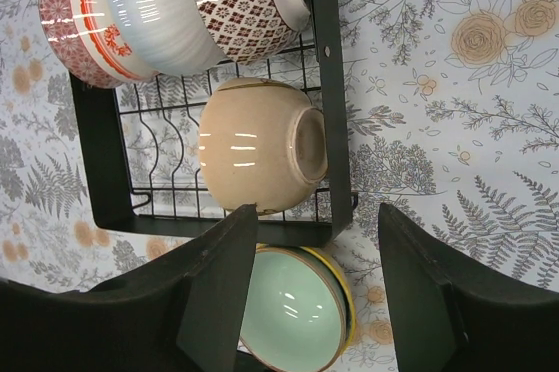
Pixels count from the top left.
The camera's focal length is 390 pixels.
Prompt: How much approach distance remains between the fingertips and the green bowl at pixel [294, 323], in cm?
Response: 4.6

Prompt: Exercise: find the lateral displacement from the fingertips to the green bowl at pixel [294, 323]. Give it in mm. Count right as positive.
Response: -24

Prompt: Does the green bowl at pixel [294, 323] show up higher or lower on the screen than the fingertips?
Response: lower

